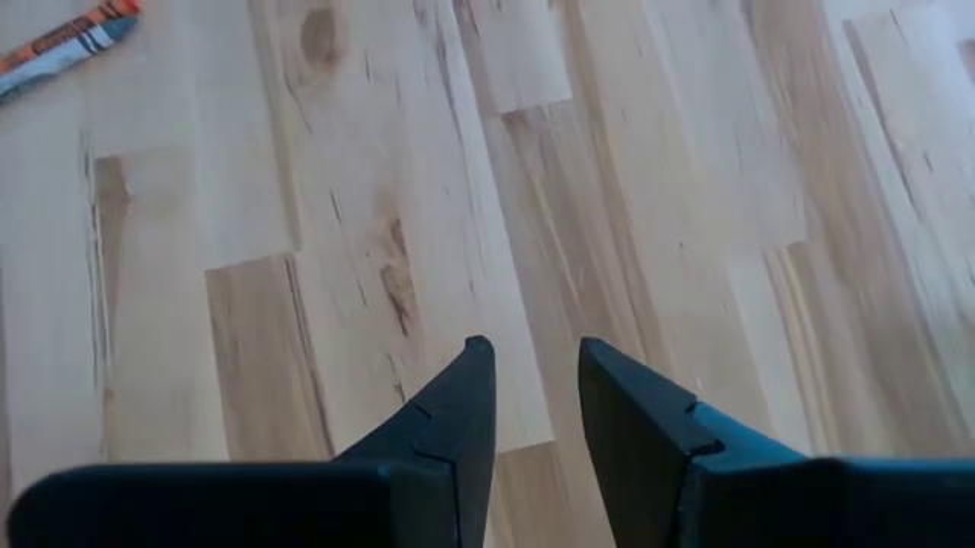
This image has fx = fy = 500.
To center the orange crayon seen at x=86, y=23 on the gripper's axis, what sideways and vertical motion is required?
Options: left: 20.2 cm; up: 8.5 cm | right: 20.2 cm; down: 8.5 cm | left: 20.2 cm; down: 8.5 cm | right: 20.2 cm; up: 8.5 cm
left: 20.2 cm; up: 8.5 cm
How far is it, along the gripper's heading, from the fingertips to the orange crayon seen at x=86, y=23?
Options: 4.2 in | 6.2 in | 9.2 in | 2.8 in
6.2 in
